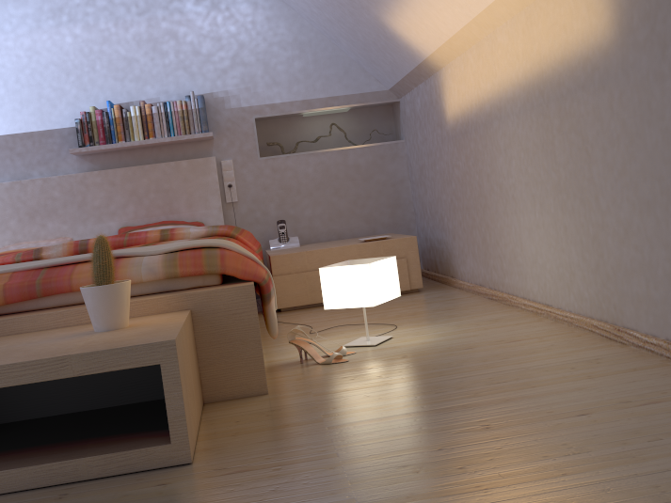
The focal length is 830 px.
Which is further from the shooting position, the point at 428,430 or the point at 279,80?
the point at 279,80

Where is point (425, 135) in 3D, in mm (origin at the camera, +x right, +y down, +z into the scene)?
(559, -717, 5147)

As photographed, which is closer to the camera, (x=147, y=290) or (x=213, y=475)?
(x=213, y=475)

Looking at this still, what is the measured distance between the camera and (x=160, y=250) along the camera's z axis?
285 cm

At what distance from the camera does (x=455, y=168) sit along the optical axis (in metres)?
4.56

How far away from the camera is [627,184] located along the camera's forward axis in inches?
102

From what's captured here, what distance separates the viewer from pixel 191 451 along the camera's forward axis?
2057 mm

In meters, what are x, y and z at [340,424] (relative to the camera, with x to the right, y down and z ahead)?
(0.01, 0.46, 2.22)

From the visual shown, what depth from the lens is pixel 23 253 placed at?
4448 mm

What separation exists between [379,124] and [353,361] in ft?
10.8

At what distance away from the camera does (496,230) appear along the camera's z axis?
4.00 meters

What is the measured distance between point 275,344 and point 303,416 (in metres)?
1.33

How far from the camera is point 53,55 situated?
548 cm

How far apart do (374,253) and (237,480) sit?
305 centimetres

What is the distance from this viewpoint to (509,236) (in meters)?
3.81

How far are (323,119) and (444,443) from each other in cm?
431

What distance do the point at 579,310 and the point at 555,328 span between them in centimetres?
11

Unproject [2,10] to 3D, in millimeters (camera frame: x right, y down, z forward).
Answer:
(-2192, -1585, 5429)

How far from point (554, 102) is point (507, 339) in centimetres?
89

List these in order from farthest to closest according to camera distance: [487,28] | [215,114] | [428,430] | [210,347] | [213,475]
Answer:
[215,114], [487,28], [210,347], [428,430], [213,475]

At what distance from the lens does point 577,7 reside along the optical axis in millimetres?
2761

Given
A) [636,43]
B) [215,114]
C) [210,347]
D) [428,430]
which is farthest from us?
[215,114]

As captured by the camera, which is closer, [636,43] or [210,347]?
[636,43]
